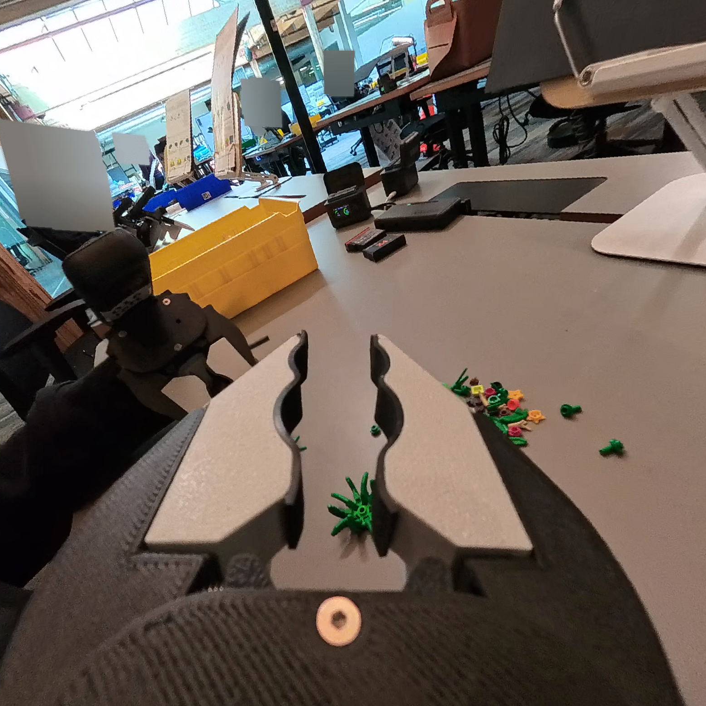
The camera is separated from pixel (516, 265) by 386 mm.
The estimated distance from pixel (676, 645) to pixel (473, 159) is 2762 mm.
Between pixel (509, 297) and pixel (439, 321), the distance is 67 mm.
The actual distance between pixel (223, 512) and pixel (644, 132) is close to 3254 mm.
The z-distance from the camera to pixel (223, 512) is 66 mm.
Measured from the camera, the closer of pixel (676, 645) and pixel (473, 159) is pixel (676, 645).
